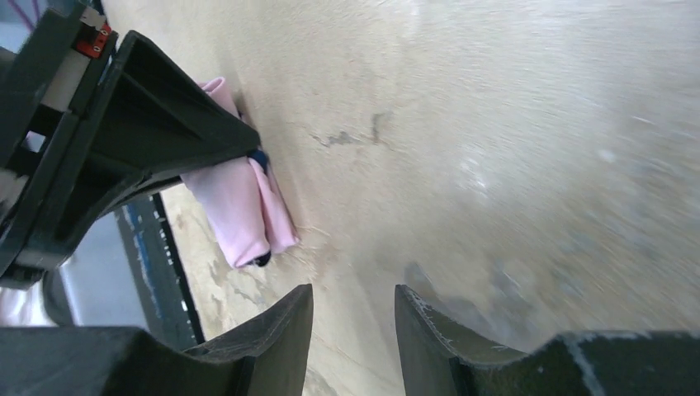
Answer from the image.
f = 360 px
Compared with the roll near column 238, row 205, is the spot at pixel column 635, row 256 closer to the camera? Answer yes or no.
Yes.
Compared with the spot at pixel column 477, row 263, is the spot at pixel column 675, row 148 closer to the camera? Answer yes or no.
Yes.
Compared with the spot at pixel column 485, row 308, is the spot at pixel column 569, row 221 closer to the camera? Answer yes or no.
Yes.
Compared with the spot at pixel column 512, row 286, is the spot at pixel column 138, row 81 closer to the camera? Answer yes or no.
No.
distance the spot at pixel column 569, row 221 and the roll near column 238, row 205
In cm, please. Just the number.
15.2
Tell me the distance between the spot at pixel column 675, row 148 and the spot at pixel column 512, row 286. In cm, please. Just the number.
6.4
